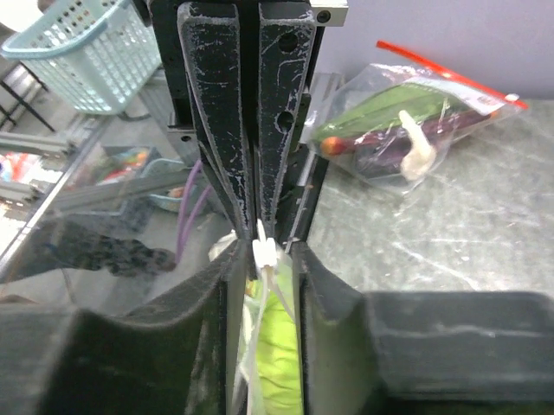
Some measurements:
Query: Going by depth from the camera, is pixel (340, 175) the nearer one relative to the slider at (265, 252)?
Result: no
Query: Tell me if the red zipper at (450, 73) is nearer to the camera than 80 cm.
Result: yes
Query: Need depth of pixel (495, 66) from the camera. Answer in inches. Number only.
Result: 22.2
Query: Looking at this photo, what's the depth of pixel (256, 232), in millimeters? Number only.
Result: 166
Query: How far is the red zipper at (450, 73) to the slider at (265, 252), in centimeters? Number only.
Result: 53.9
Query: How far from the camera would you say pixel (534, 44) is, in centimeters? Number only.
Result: 52.0
